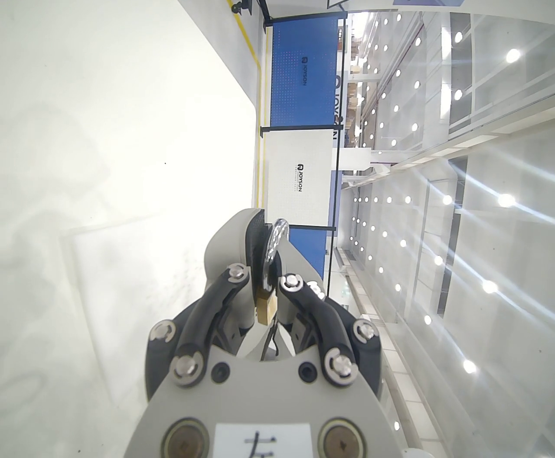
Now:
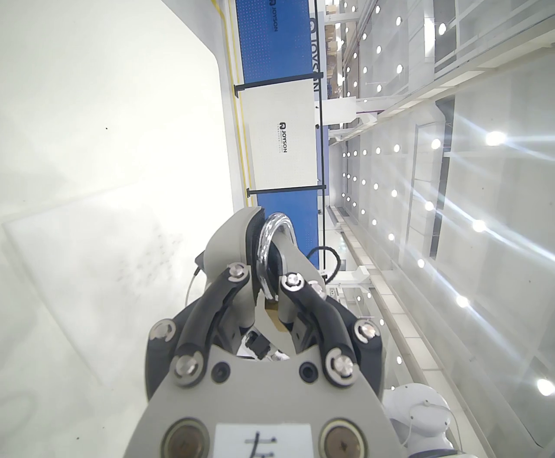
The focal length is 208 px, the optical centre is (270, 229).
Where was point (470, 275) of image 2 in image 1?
[478, 338]
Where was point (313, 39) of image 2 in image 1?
[336, 93]
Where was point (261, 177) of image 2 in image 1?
[274, 210]
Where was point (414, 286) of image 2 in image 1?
[419, 343]
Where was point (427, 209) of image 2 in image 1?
[436, 263]
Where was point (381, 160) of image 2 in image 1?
[391, 209]
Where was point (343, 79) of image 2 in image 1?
[360, 131]
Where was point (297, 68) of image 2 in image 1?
[319, 118]
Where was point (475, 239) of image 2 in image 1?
[485, 301]
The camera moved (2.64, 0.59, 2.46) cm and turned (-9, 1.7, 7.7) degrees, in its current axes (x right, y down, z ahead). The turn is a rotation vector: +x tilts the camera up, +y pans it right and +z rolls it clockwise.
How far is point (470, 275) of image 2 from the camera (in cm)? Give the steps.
Same point in image 1: (478, 338)
Lens distortion: too large to triangulate
Depth ≈ 326.5 cm
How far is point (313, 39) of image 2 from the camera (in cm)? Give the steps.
Same point in image 1: (336, 93)
Lens distortion: too large to triangulate
Depth ≈ 238.2 cm
